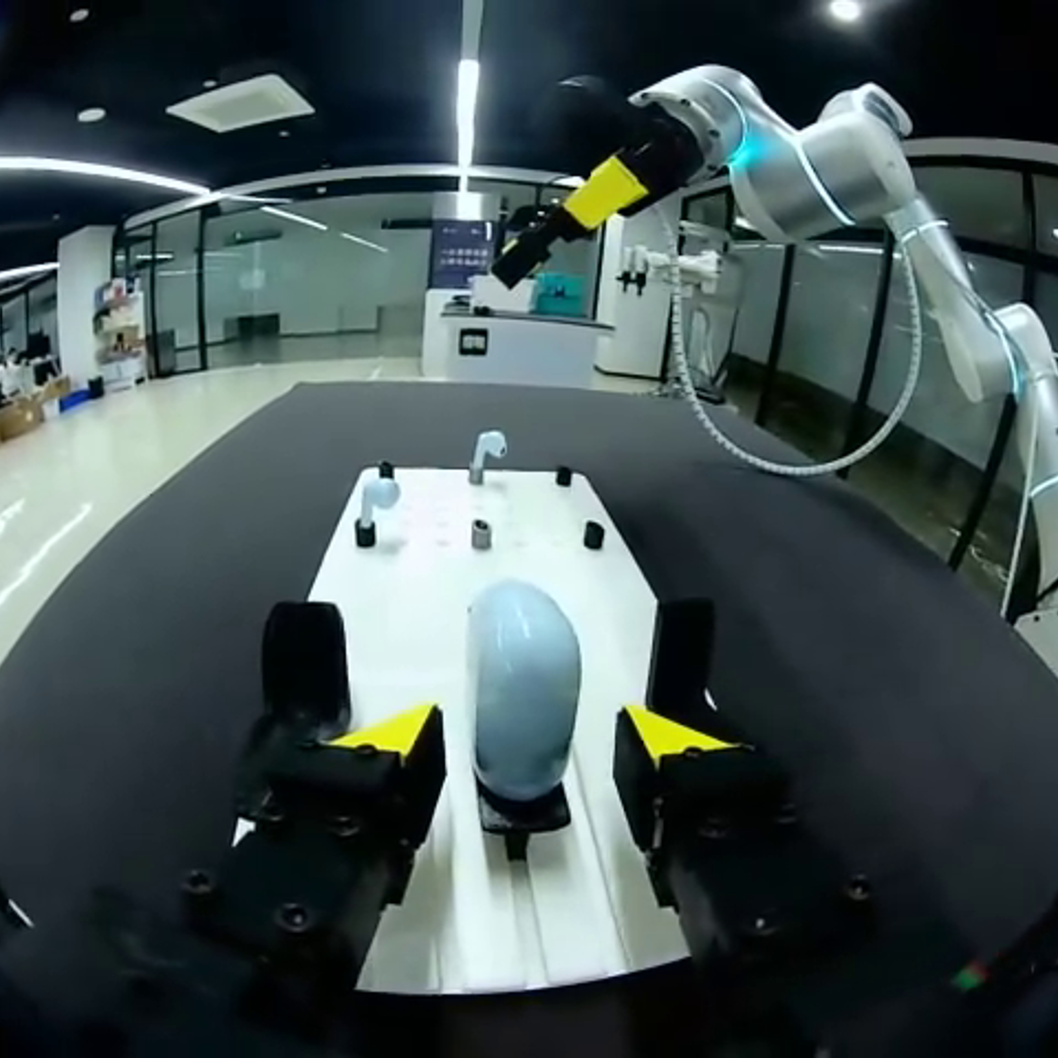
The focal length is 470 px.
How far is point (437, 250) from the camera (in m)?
3.44
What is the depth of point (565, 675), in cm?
8.8
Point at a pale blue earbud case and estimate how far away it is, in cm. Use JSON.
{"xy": [521, 684], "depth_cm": 8.6}
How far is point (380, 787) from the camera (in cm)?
6.6
